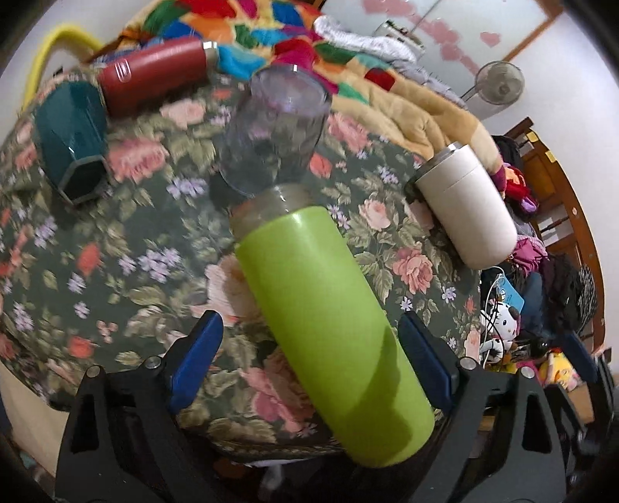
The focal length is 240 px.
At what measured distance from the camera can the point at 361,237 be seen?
0.663 feet

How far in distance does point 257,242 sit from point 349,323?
2.30 inches

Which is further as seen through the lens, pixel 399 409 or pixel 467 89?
pixel 467 89

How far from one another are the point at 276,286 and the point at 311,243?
1.04 inches

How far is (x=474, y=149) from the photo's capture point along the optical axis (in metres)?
0.497

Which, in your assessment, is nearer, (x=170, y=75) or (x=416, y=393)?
(x=416, y=393)

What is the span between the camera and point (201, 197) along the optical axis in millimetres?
159

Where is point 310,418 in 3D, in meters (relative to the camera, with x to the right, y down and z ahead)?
(0.000, 0.119, 0.137)

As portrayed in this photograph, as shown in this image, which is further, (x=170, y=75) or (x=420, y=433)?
(x=170, y=75)

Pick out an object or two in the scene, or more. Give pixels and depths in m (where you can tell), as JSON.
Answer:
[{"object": "red bottle", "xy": [155, 77], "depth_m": 0.136}, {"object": "lime-green cup", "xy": [329, 321], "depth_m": 0.107}, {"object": "floral tablecloth", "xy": [116, 240], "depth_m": 0.124}, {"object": "teal hexagonal cup", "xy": [74, 143]}, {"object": "white cup", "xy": [468, 209], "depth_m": 0.203}, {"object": "clear glass", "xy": [275, 128]}]

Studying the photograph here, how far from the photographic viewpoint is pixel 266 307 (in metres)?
0.119

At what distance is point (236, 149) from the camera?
0.141 m

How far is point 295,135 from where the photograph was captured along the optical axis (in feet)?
0.417

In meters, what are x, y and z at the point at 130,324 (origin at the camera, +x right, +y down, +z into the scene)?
(-0.113, 0.047, 0.112)

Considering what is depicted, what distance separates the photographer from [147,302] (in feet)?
0.400

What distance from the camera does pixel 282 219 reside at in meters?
0.113

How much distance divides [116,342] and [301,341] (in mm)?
119

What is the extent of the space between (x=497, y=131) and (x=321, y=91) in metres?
1.907
